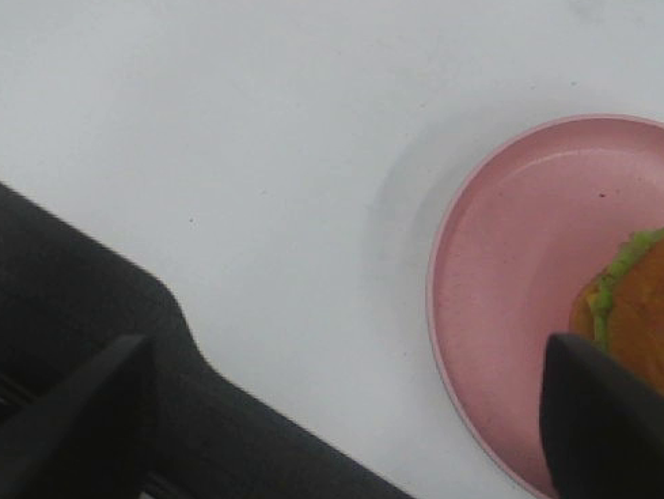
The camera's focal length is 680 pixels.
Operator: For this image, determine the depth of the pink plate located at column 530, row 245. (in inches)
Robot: 15 inches
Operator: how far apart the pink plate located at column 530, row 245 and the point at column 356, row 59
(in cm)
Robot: 15 centimeters
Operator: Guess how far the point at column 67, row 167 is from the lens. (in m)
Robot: 0.38 meters
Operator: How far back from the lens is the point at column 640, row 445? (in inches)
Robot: 4 inches
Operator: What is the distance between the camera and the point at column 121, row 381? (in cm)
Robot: 10 centimeters
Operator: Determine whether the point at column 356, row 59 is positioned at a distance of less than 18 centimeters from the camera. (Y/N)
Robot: N
